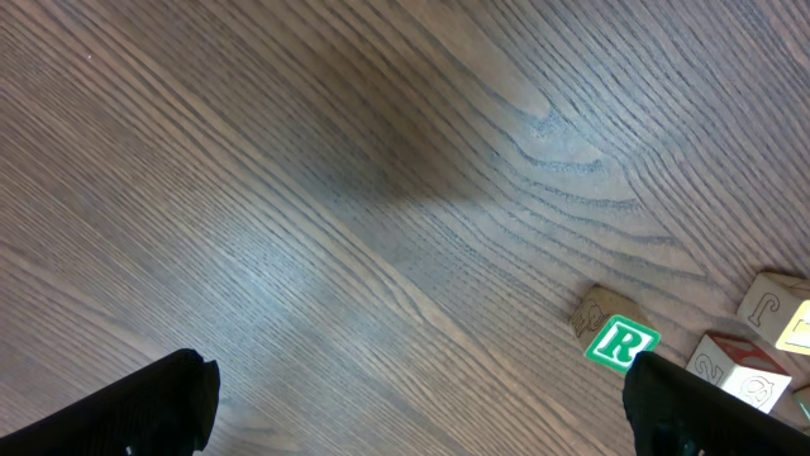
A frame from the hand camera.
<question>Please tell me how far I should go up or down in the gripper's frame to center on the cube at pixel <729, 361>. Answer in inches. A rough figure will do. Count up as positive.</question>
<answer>-4</answer>
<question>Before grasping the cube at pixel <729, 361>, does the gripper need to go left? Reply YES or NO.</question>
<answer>NO</answer>
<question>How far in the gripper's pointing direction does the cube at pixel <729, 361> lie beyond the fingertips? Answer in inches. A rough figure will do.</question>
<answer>4</answer>
